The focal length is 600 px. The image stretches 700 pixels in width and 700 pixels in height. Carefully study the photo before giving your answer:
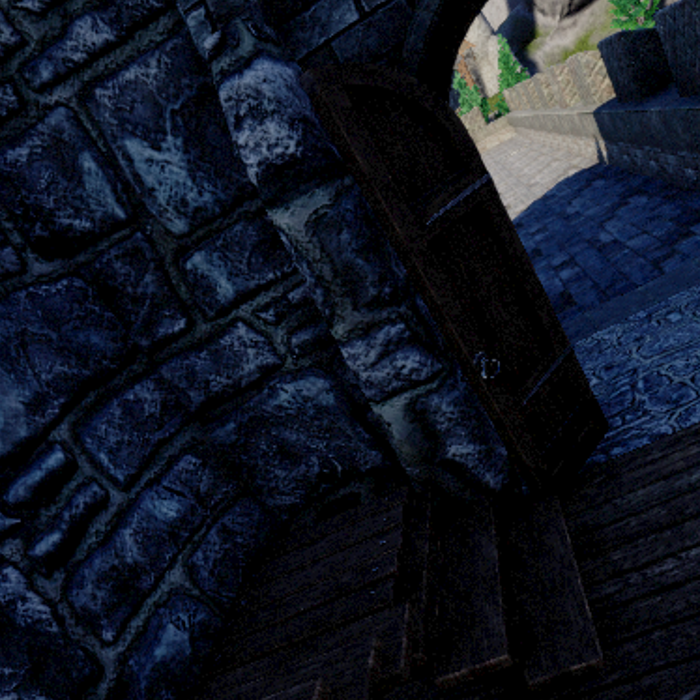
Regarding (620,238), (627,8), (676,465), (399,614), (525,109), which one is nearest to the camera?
(399,614)

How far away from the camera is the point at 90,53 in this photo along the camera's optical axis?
3.19 metres

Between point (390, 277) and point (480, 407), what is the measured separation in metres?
1.02

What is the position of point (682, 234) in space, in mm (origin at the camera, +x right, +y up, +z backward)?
(3642, 1241, -6257)

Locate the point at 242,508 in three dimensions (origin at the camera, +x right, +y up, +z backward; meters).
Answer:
(-0.64, -0.99, -3.72)

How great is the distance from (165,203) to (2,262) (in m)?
0.82

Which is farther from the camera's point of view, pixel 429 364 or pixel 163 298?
pixel 163 298

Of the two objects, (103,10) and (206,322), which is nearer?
(103,10)

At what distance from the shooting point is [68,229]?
3.43 metres

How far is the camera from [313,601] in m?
2.86

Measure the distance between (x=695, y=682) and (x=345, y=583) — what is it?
1.56 m

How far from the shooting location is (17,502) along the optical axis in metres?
2.58

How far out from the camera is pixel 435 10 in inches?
122

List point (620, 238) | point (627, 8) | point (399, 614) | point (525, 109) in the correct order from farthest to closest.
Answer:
point (627, 8) > point (525, 109) > point (620, 238) > point (399, 614)

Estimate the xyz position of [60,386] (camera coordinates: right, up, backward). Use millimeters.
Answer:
(-1370, -198, -3098)

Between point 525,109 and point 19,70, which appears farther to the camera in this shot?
point 525,109

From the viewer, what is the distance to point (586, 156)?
1333 centimetres

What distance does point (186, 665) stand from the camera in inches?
112

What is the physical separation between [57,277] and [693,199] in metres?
6.86

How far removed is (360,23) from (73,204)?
1.76 meters

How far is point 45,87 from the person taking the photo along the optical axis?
3279mm

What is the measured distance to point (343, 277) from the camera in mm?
3092

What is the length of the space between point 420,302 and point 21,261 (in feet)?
6.64
